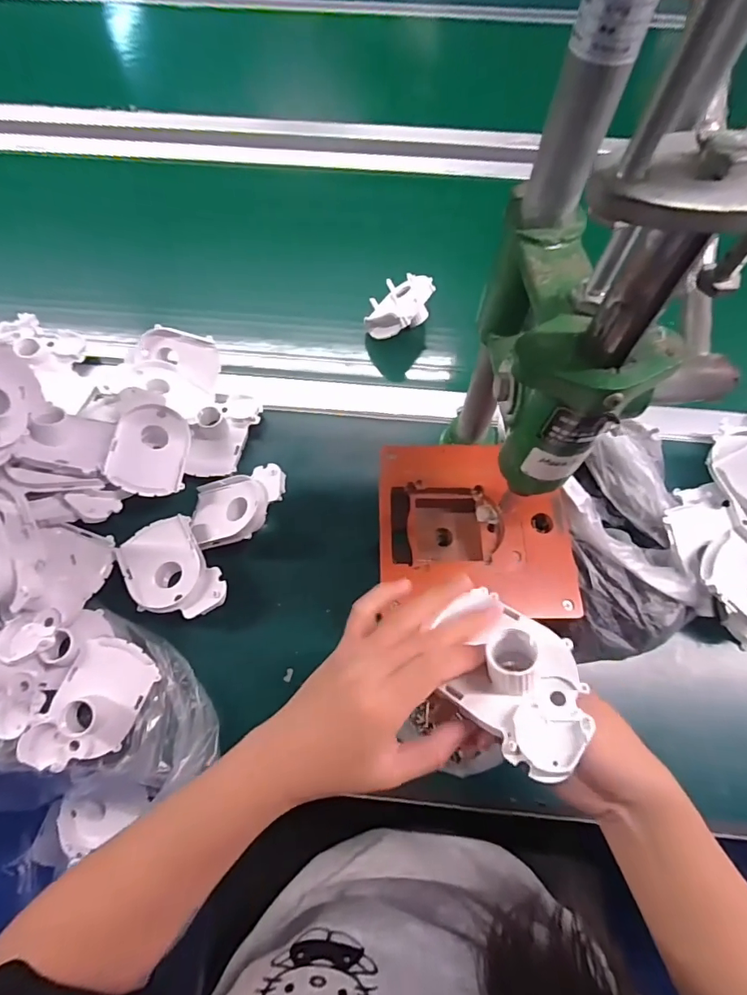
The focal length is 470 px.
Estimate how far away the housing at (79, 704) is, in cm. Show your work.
Edges: (137, 646), (50, 772)
Actual span ≈ 12.0 cm
Span in pixels = √((137 - 50)² + (772 - 646)²) = 153 px
Depth = focal length × actual span / span in pixels = 470 × 12.0 / 153 = 36.9 cm
